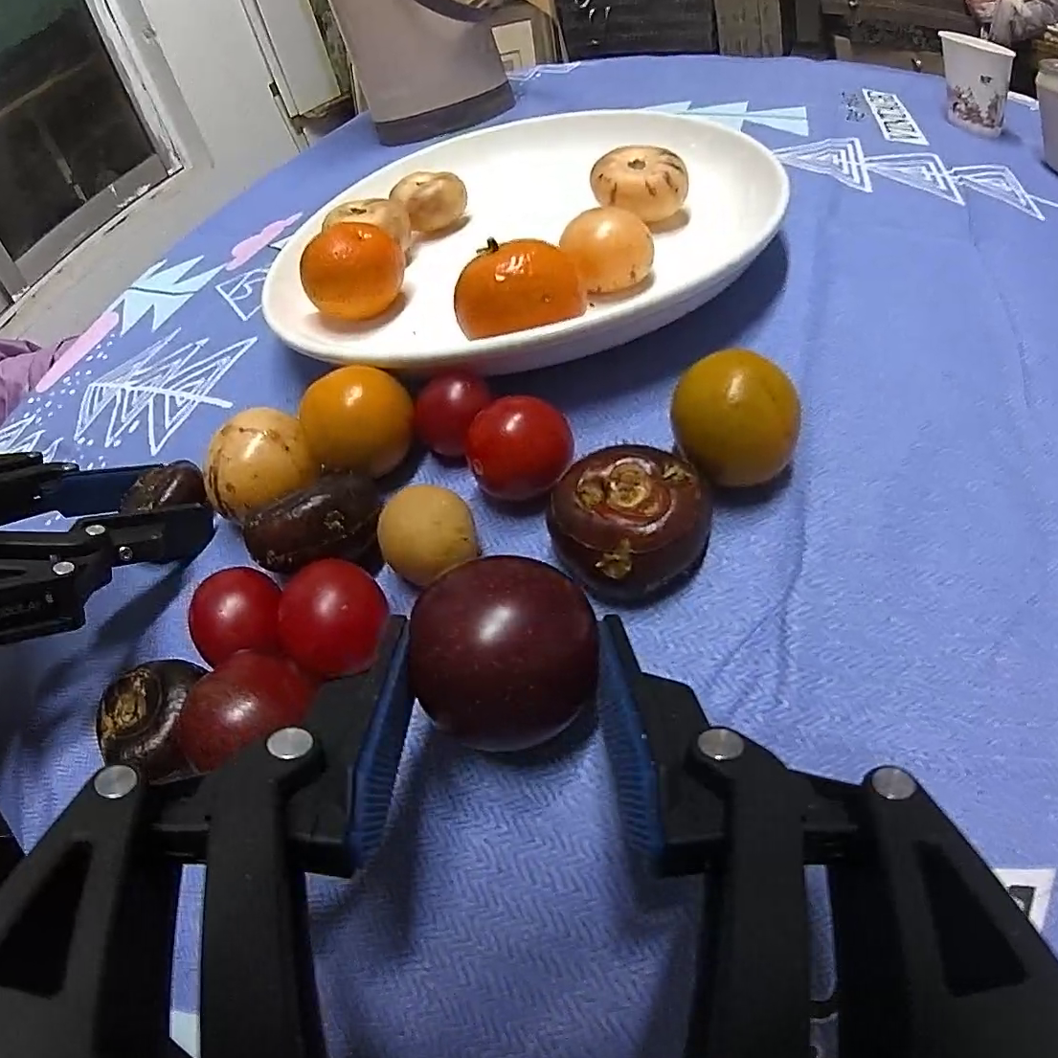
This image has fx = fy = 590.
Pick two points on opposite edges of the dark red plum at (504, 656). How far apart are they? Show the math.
Physical size ≈ 3.9 cm
Opposite edges: (504, 555), (504, 751)
Size in the image = 751 - 555 = 196 px
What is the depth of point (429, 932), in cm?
10.0
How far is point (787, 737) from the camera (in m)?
0.111
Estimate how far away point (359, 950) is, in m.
0.099
